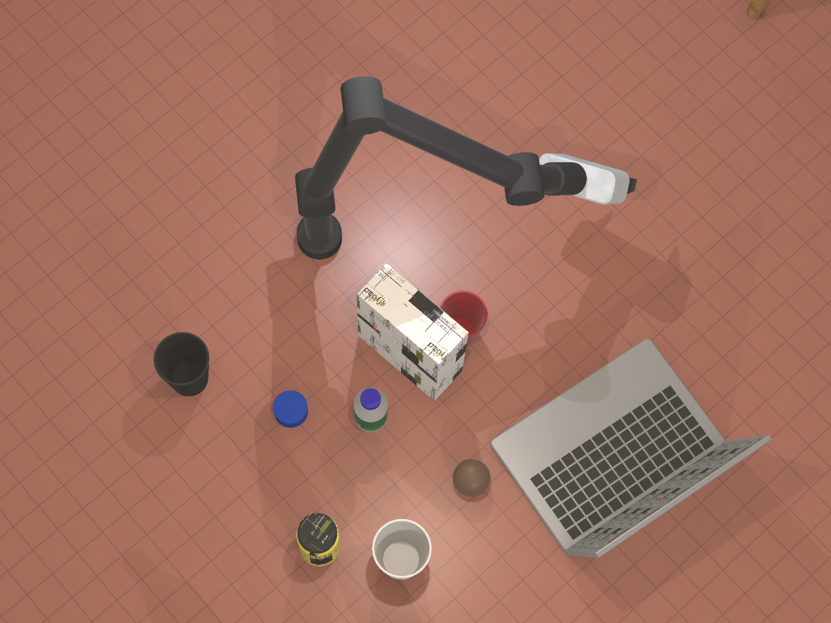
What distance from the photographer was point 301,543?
2.319m

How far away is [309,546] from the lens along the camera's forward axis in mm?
2317

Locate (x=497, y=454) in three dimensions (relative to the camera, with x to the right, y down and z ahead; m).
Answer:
(0.124, 0.216, 2.474)

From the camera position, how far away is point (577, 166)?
7.786 feet

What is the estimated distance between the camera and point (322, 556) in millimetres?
2344

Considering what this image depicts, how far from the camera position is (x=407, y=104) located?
266.0 cm

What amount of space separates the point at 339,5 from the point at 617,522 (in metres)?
0.972

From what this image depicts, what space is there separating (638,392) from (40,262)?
0.950 meters

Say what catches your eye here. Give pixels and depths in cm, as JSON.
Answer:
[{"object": "cylinder", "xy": [290, 409], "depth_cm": 247.2}, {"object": "cup", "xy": [402, 548], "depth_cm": 243.4}]

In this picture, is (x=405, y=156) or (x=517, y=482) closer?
(x=517, y=482)

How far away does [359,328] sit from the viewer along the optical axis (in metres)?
2.494

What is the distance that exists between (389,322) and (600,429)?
391 mm

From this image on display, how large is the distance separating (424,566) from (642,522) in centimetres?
31.6

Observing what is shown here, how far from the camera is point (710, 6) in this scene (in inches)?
107.33

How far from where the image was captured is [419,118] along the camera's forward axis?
2.166m

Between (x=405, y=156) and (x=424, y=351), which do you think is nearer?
(x=424, y=351)

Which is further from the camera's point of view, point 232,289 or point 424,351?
point 232,289

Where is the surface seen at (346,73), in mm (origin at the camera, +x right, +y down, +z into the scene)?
(-112, -389, 2675)
